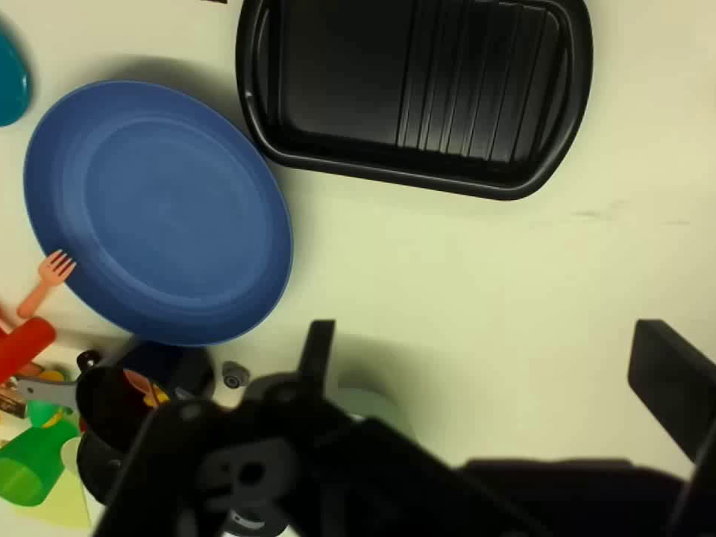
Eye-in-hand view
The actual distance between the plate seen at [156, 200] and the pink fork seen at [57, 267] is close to 11.8 cm.
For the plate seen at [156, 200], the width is 25.0 cm.
